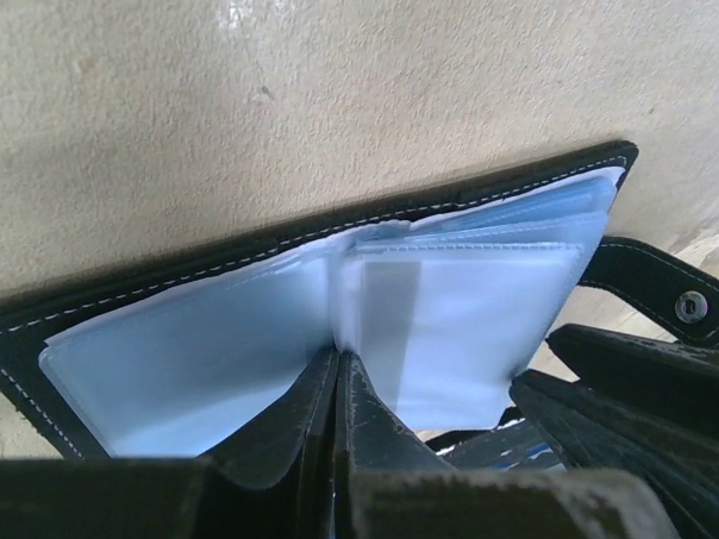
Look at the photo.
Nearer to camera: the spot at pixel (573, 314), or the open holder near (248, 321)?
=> open holder near (248, 321)
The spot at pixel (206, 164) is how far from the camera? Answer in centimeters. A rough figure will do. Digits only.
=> 9
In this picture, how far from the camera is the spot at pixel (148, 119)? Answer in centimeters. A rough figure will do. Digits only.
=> 8
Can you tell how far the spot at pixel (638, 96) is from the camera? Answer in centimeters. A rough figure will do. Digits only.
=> 13
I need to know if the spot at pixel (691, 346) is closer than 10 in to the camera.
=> Yes.
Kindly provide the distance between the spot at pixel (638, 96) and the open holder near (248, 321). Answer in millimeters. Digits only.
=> 110
